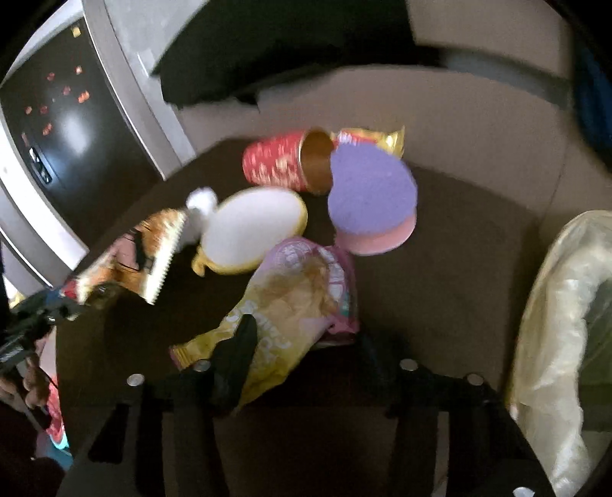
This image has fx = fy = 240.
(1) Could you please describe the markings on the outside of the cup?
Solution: The outside of the cup is red with small pale markings printed across it.
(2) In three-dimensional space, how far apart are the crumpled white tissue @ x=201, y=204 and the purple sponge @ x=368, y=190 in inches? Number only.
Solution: 6.8
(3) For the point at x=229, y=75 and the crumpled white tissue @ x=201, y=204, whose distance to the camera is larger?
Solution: point at x=229, y=75
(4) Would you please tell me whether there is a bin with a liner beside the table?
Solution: Yes, there is a bin with a pale plastic liner beside the table.
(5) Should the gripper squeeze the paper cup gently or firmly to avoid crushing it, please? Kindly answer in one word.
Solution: Gently
